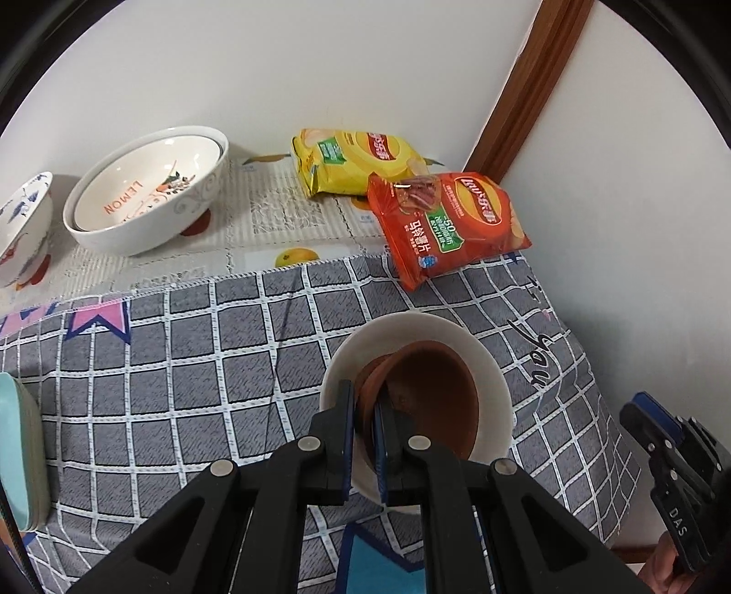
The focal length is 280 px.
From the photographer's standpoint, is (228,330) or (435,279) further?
(435,279)

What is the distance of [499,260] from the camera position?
321 mm

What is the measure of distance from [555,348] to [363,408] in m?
0.250

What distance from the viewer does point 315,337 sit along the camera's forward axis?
0.708 ft

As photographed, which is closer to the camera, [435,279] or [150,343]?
[150,343]

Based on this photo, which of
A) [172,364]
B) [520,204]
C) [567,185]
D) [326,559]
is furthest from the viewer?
[520,204]

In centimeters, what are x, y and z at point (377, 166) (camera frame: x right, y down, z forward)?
(2.0, -17.7, 29.4)

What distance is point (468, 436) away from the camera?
116 mm

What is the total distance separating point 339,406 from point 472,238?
22.1 cm

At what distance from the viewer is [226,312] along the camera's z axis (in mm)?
204

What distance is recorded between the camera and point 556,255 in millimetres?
392

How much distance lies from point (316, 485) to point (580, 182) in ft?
1.649

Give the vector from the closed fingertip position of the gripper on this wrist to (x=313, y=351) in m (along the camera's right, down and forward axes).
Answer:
(-0.036, -0.009, 0.080)

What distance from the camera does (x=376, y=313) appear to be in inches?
9.22

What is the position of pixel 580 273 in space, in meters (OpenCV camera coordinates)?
(0.361, -0.072, 0.354)

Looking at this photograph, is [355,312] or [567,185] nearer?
[355,312]

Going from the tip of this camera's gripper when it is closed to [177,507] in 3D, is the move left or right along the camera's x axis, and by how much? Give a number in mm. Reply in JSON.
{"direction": "left", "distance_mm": 43}

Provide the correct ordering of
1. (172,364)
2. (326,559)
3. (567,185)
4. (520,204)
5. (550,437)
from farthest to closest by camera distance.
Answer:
1. (520,204)
2. (567,185)
3. (550,437)
4. (172,364)
5. (326,559)

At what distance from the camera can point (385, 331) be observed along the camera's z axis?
174 millimetres

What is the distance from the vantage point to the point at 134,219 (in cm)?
15.5

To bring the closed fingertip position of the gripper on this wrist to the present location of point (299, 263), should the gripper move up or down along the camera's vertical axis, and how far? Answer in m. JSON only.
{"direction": "up", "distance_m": 0.081}

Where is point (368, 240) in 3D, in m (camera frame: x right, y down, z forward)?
(0.008, -0.080, 0.281)

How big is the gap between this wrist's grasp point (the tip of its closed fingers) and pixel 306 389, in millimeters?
77

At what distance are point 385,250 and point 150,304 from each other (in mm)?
223

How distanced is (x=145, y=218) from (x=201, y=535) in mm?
221

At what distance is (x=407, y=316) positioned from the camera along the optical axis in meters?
0.177

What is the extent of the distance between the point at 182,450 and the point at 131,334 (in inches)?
4.14
